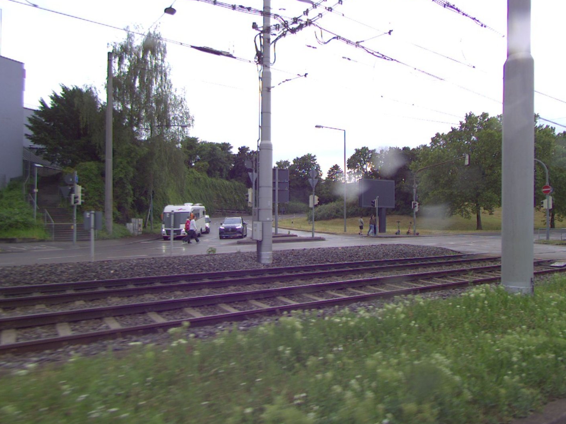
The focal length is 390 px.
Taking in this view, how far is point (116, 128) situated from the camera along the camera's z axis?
34.8 metres

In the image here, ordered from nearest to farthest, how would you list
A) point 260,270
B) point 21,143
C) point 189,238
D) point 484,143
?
point 260,270 < point 189,238 < point 21,143 < point 484,143

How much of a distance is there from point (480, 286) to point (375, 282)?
3805 millimetres

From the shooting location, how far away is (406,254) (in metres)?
15.7

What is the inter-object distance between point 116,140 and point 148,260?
2858cm

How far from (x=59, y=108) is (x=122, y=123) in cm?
634

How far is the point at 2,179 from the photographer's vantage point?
39618 mm

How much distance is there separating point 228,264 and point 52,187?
110 feet

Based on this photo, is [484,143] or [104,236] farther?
[484,143]

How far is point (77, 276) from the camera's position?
29.6ft

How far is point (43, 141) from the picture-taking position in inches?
1494

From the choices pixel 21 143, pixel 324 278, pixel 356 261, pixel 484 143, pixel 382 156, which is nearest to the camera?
pixel 324 278

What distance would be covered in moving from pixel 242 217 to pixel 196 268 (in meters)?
22.7

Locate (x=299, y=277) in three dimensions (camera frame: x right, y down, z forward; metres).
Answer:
(0.41, 1.59, 9.89)

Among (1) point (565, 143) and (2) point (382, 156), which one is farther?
(2) point (382, 156)

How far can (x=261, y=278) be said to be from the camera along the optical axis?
9.75 metres

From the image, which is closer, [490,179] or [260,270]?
[260,270]

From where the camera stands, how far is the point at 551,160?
5847cm

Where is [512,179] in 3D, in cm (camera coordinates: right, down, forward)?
(376, -51, 654)

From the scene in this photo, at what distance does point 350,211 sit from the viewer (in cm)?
7600

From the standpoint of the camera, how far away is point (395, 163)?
76029mm

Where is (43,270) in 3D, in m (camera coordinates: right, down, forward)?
(-5.77, 1.36, 9.38)

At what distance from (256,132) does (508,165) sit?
28.1 ft
